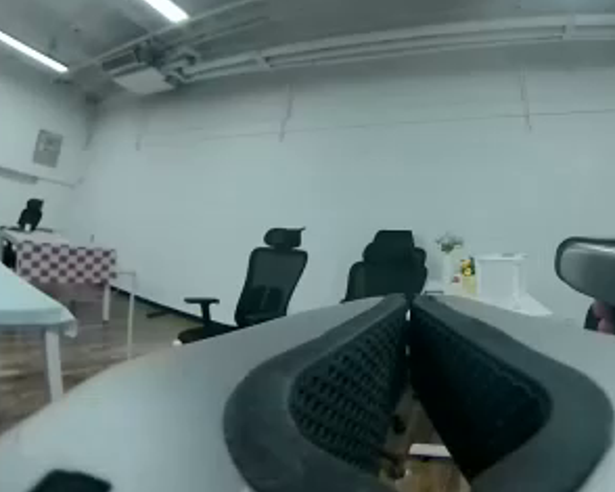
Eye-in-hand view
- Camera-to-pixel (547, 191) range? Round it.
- About 7 feet.
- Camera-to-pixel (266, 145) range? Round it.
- About 11 feet.
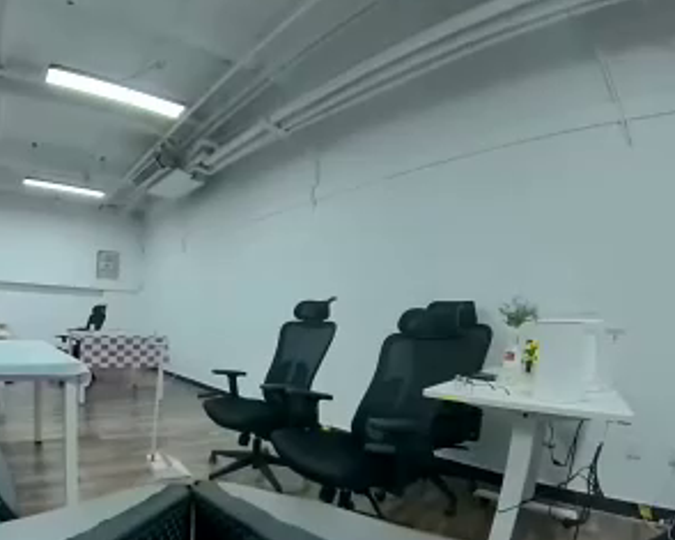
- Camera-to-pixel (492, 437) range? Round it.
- About 7 feet.
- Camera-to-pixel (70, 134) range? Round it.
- About 12 feet.
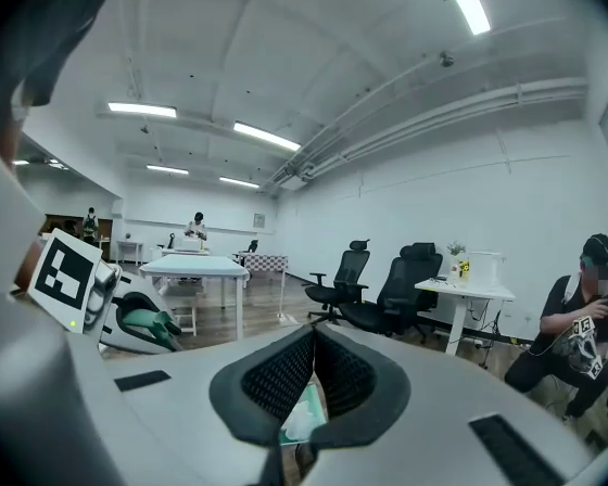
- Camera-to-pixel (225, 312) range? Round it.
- About 7 feet.
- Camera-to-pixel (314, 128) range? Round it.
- About 10 feet.
